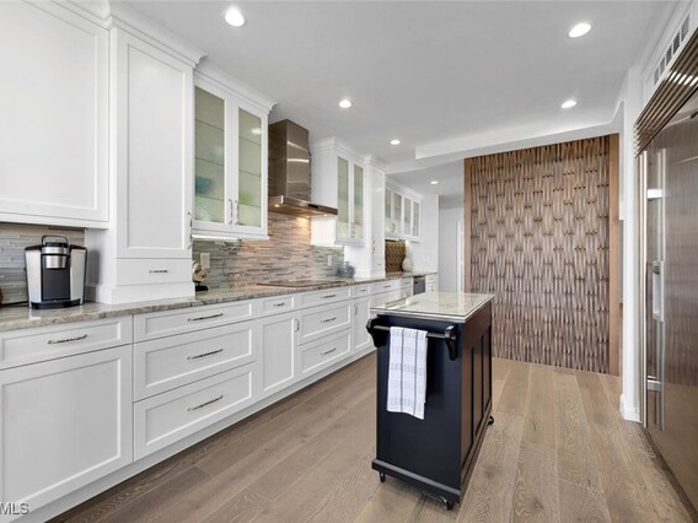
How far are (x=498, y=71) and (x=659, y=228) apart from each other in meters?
1.50

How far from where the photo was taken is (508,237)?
13.0ft

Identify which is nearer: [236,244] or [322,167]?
[236,244]

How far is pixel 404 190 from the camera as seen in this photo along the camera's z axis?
20.3ft

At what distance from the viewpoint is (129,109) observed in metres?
1.87

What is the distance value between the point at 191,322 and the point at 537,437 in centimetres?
234

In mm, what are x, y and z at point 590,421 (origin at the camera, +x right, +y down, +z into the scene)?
(1734, 1157, 2466)

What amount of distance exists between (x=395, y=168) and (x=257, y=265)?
2678 mm

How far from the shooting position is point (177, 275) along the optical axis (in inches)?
82.8

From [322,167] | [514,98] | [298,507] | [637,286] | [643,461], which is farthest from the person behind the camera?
[322,167]

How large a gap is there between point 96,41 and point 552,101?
3405mm

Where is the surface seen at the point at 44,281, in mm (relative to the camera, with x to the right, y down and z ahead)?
(-1492, 99, 1566)

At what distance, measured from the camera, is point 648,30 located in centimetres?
210

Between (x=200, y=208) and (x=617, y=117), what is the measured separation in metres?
3.64

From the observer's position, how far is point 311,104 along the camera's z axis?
3.01 m

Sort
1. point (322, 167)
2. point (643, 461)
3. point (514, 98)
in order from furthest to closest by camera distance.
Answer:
1. point (322, 167)
2. point (514, 98)
3. point (643, 461)

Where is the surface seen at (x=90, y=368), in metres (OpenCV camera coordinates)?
(-1.21, 0.50, 1.50)

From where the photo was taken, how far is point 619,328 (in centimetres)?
385

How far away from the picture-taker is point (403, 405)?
5.41 ft

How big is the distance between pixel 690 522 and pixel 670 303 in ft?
3.24

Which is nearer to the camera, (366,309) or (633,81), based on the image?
(633,81)

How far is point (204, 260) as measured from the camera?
2.70 metres

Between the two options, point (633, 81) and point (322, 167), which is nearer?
point (633, 81)
